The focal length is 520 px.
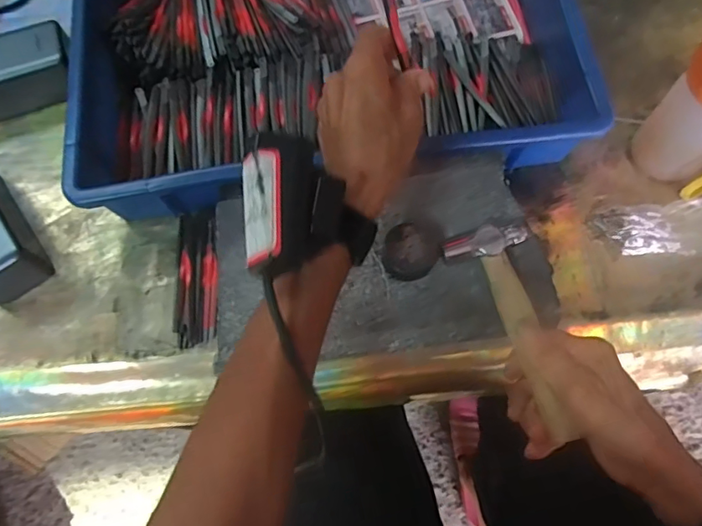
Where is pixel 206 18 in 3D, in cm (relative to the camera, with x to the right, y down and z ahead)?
(-13.5, -22.8, 48.7)

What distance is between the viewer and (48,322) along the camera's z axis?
43.5 cm

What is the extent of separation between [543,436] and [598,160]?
25.8 cm

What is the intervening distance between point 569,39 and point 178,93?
0.337 meters

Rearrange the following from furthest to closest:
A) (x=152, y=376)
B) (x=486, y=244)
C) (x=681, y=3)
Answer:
(x=681, y=3) → (x=152, y=376) → (x=486, y=244)

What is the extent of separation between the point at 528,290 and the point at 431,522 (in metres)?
0.229

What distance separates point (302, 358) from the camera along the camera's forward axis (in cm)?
26.5

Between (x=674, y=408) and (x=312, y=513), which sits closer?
(x=312, y=513)

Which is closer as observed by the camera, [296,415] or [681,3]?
[296,415]

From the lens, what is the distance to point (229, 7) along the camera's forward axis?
1.616 feet

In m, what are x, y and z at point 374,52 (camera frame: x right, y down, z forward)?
(0.014, -0.124, 0.307)

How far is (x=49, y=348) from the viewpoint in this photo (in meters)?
0.430

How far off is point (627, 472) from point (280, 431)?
7.92 inches

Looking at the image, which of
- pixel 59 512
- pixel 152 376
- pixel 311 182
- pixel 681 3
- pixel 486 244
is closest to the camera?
pixel 311 182

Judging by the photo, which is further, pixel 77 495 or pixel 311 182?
pixel 77 495

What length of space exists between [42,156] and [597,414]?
488 mm

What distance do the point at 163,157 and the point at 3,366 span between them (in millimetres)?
215

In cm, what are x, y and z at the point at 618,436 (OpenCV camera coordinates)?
(14.8, 9.6, 28.9)

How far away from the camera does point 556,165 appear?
46.6 cm

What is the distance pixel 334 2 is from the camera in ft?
1.716

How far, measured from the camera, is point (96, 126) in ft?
1.433

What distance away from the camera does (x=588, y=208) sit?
0.453m

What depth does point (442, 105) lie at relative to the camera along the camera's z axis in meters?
0.450
